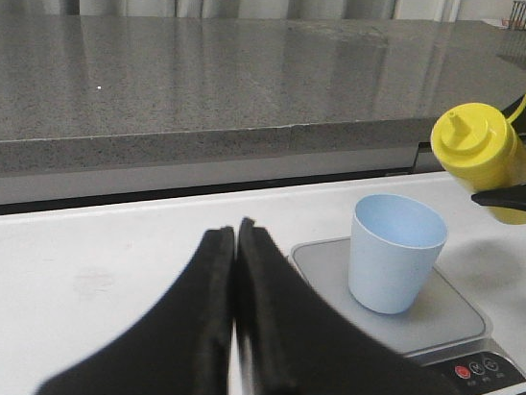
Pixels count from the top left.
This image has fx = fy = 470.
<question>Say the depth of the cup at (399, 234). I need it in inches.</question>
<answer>16.2 inches</answer>
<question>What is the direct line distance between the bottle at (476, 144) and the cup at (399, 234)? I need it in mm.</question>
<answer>98 millimetres</answer>
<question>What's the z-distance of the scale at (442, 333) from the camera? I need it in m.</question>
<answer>0.390 metres</answer>
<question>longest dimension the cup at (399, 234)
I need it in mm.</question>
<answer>100 millimetres</answer>
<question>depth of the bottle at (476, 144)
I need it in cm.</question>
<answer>37.5 centimetres</answer>
